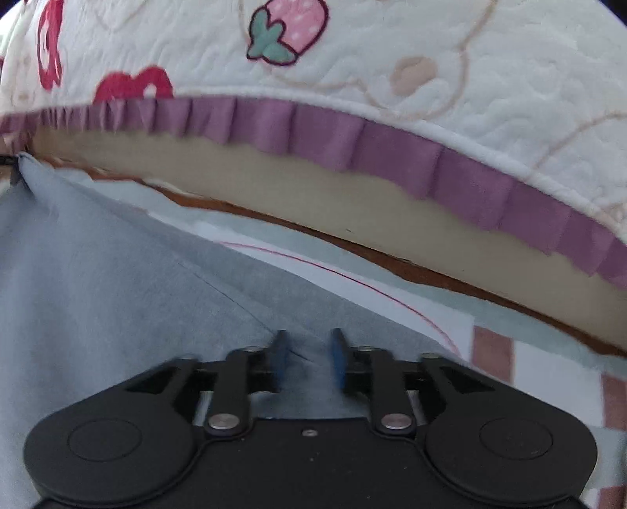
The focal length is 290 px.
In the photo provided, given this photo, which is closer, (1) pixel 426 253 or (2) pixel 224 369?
(2) pixel 224 369

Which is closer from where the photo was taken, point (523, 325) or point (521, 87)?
point (521, 87)

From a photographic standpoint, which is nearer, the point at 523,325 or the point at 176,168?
the point at 523,325

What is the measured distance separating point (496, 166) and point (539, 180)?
0.036 metres

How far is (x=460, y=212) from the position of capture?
0.204 m

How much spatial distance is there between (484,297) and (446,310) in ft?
0.148

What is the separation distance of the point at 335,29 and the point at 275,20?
0.160 feet

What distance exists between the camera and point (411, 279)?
22.7cm

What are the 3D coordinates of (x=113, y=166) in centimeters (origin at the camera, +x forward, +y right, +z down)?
(35.2, -29.4, -15.7)

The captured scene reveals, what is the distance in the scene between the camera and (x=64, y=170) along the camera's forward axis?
0.394 metres

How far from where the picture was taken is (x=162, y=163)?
308mm

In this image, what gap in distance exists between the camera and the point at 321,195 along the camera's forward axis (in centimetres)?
25.1

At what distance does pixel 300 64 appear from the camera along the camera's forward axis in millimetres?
180

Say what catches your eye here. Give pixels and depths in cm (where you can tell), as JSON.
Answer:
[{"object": "checked mat", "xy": [540, 367], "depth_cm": 16.3}, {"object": "garment", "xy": [117, 304]}]

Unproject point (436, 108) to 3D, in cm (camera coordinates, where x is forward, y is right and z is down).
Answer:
(16.3, 8.6, -10.9)

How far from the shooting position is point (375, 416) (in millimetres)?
59

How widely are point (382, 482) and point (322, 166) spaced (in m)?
0.228

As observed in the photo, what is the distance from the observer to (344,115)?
0.196 meters
